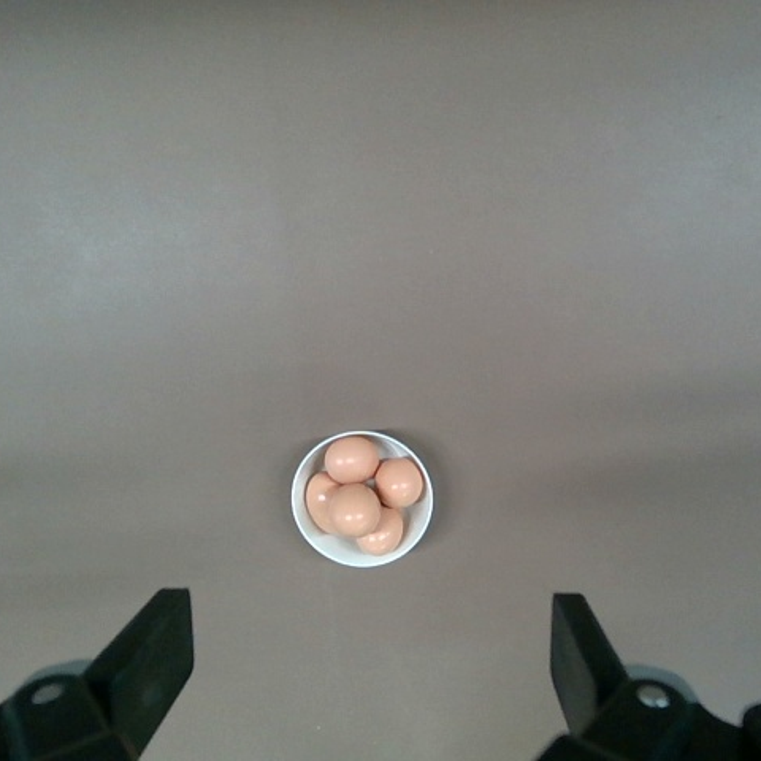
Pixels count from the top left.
how far ahead along the gripper direction is the white bowl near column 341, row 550
Report lengths in millimetres.
352mm.

What's the horizontal offset of the white bowl from the tool tip in this view? Report lengths in millimetres.
Left 51mm.

